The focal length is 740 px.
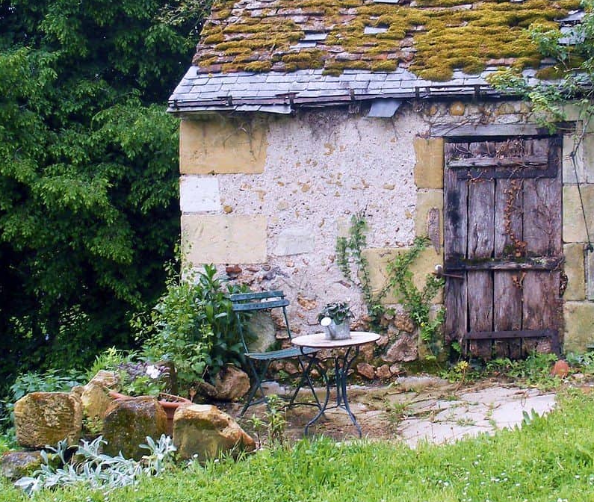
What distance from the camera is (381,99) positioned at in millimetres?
6692

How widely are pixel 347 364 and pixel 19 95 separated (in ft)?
20.5

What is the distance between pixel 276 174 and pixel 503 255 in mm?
2210

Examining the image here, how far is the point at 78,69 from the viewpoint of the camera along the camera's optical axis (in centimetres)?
1053

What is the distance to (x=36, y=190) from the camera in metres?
9.19

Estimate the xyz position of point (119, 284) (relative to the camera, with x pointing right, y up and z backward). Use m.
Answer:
(-2.39, -0.46, -10.04)

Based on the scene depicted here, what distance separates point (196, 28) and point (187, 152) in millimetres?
4425

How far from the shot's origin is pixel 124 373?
5479mm

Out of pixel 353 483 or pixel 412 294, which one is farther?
pixel 412 294

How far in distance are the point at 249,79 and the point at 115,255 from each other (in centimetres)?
348

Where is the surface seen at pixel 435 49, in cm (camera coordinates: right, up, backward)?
(131, 190, -696)

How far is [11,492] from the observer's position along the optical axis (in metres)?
4.22

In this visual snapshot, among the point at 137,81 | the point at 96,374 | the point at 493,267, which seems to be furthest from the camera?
the point at 137,81

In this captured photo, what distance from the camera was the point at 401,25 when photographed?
735cm

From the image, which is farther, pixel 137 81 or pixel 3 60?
pixel 137 81

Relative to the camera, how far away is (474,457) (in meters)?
4.21

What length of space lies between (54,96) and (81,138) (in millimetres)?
794

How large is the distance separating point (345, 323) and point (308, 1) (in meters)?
3.92

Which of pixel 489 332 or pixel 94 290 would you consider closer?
pixel 489 332

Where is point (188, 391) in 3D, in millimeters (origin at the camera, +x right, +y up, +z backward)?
(-878, -1141, -6064)

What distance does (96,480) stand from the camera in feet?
14.1

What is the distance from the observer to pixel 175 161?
386 inches

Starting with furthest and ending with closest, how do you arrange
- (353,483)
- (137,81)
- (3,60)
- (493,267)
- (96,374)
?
(137,81)
(3,60)
(493,267)
(96,374)
(353,483)
